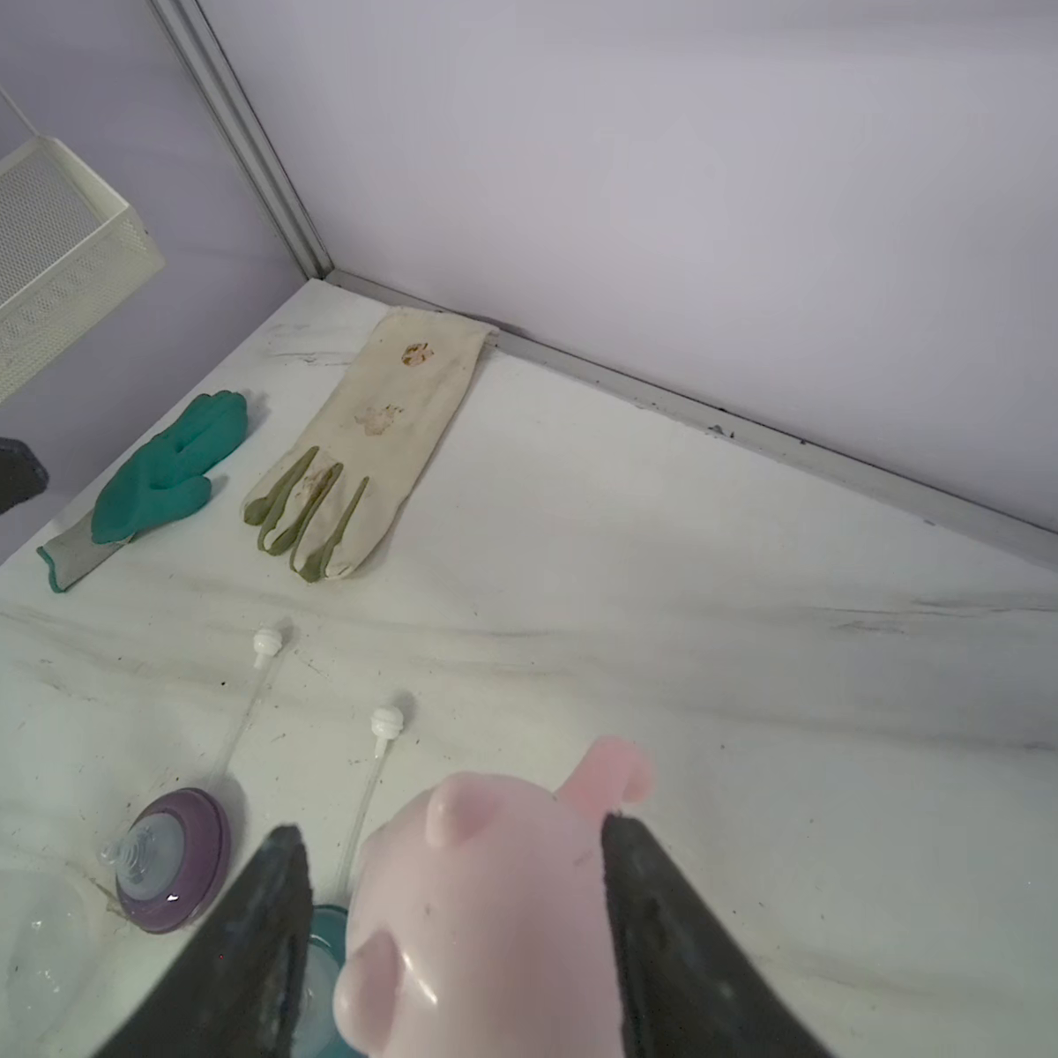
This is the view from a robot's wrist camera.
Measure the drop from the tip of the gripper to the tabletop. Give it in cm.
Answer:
21.5cm
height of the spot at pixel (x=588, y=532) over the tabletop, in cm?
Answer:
0.0cm
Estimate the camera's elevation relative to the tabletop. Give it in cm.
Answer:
31.6cm
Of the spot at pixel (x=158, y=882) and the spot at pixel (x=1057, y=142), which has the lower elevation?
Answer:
The spot at pixel (x=158, y=882)
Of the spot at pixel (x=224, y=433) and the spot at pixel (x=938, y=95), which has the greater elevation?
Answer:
The spot at pixel (x=938, y=95)
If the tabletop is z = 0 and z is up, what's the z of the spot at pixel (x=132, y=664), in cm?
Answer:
0.0cm
